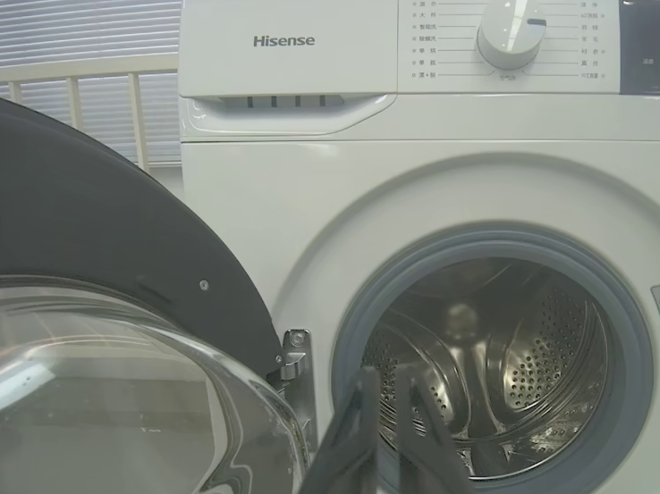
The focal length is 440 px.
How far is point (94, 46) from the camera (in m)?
0.937
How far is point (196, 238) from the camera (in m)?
0.291
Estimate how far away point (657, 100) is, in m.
0.376
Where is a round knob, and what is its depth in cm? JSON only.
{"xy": [511, 32], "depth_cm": 35.8}
